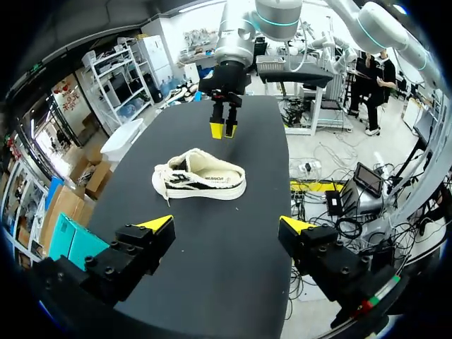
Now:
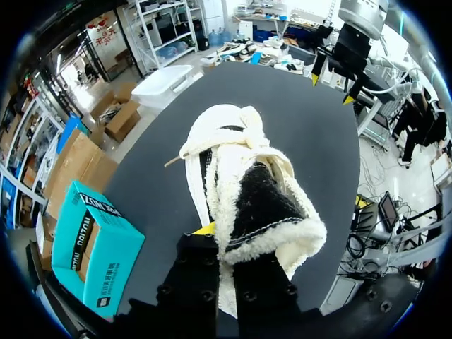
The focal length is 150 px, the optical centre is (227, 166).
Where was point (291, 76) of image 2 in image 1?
hidden
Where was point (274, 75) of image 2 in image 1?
[202, 106]
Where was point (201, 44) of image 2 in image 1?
[156, 97]
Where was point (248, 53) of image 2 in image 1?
[191, 94]
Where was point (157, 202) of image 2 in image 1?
[121, 221]
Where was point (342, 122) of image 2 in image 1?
[263, 117]
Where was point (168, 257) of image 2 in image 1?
hidden
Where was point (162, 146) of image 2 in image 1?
[122, 182]
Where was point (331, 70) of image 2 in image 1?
[265, 81]
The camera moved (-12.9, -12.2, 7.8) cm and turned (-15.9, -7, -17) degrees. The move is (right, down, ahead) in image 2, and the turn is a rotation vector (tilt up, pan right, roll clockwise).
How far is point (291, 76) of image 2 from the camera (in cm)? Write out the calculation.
In image 1: hidden, so can't triangulate
Depth by eye: about 53.9 cm
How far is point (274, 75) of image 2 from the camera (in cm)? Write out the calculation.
In image 1: (202, 106)
Lens distortion: too large to triangulate
Depth by eye: about 54.6 cm
